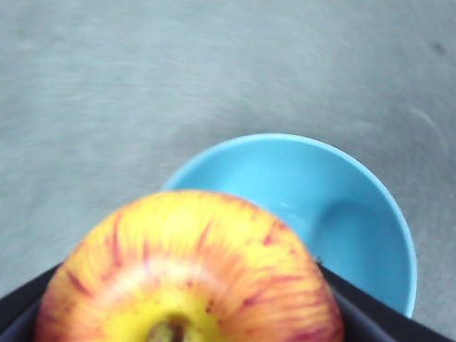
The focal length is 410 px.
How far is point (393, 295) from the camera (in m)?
0.173
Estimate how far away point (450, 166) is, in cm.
23.9
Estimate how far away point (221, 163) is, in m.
0.214
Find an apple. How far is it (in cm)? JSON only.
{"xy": [191, 284], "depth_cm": 8.4}
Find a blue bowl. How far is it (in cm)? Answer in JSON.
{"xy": [347, 218], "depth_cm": 20.4}
